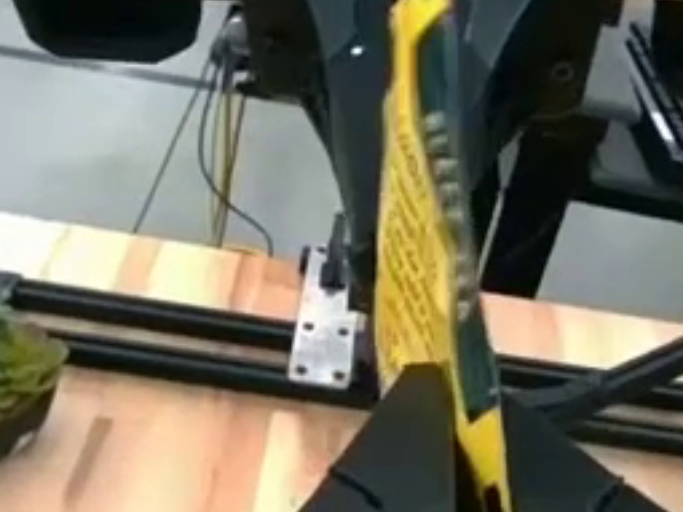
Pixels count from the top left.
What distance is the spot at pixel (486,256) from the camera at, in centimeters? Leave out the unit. 101.5
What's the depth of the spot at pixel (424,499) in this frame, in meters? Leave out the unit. 0.071
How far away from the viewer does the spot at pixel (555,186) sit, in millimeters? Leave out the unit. 981
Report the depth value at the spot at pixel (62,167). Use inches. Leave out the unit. 97.5
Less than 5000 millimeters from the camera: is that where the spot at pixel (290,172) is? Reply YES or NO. YES
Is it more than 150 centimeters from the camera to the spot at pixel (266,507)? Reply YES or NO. NO
